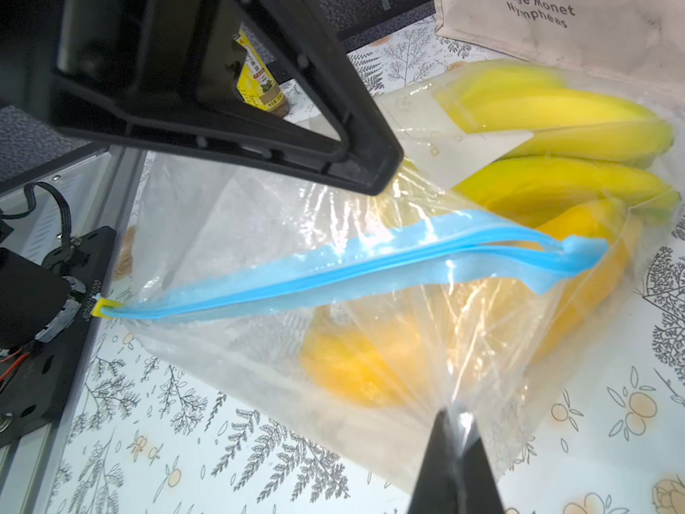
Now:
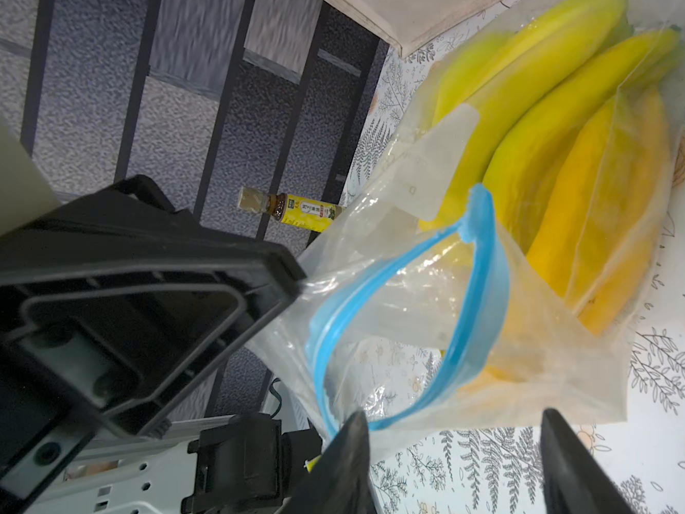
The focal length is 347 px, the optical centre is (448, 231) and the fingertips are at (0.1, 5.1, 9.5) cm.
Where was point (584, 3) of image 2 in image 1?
[644, 119]
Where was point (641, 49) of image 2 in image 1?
[656, 189]
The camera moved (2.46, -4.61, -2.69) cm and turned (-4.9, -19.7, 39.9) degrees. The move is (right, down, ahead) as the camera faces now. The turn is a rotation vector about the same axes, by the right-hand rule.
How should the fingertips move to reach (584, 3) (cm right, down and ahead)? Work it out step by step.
Same point in image 1: (644, 119)
Lens distortion: small
Corrected for the turn = (644, 119) rotated by (4.9, 19.7, -39.9) degrees = (666, -127)
Shift in y = -127 - 3 = -130 px
Pixels from centre = -127 - 231 = -358 px
Depth = (focal length * move down - pixels from centre * move ahead) / shift = (347 * (-4.61) - (-358) * (-2.69)) / (-130) = (-1599.67 - 963.02) / (-130) = -2562.69 / (-130) = 19.7 cm
Right of the camera ≈ 7.7 cm
Down from the camera ≈ -12.1 cm
From the fingertips = (right, down, depth) - fingertips = (7.7, -12.1, 19.7) - (0.1, 5.1, 9.5) = (7.6, -17.2, 10.2) cm
If I closed now, would that point be between the fingertips? no
